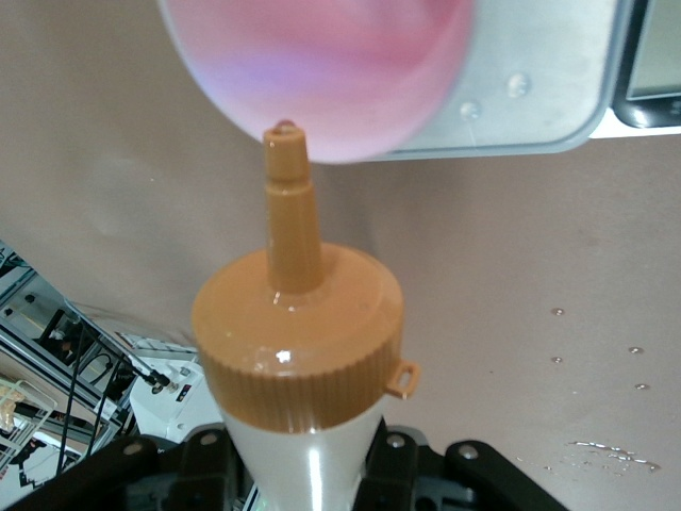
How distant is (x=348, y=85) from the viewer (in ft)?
0.52

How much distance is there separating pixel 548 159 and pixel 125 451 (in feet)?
0.78

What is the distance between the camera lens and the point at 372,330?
89 millimetres

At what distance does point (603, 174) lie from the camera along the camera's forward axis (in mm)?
225

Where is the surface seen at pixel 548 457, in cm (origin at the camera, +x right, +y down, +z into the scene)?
(25.2, 24.6, 50.1)

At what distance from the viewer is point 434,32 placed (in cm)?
16.4

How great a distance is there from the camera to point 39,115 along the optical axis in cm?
33.3

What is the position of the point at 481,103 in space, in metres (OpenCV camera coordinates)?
(0.062, -0.068, 0.183)

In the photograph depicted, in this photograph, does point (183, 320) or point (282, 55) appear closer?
point (282, 55)

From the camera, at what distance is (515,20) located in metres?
0.16

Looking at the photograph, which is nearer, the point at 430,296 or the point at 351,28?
the point at 351,28

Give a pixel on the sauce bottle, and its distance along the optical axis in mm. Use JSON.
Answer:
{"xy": [303, 352], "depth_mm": 83}

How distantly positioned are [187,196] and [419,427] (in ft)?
1.38

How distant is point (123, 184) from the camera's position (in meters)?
0.36

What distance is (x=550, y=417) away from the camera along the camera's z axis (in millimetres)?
432

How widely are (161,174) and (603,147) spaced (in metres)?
0.31

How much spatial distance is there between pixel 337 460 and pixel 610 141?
0.21 meters

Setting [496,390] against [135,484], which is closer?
[135,484]

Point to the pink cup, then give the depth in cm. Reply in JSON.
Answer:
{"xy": [319, 73], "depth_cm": 14.6}
